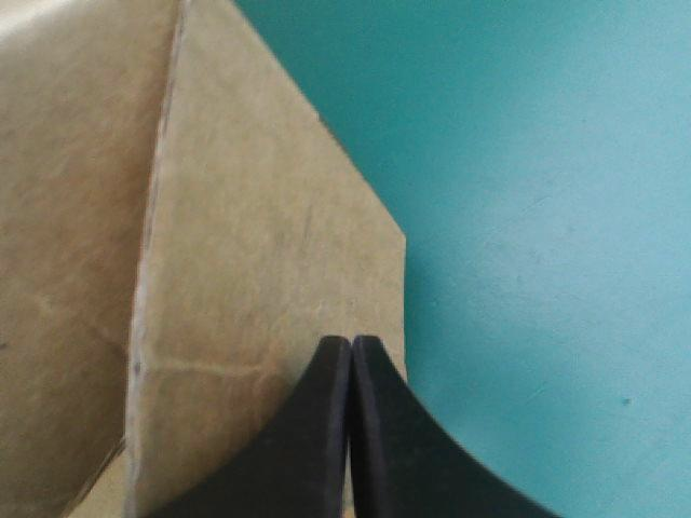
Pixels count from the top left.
Input: Tell me if the point at 477,222 is beyond 70 centimetres from the camera.
Output: no
Input: Tell me if the point at 503,262 is beyond 60 centimetres from the camera.
Output: no
Input: Tell me if the point at 619,343 is beyond 20 centimetres from the camera.
Output: yes
Input: Tell me if the point at 466,233 is beyond 60 centimetres from the camera.
Output: no
Input: Tell me if the point at 433,290 is beyond 20 centimetres from the camera.
Output: yes
Input: Tell me if the point at 628,179 is beyond 20 centimetres from the camera.
Output: yes
Input: does the point at 315,372 exceed 7 centimetres in distance from the camera
Output: yes
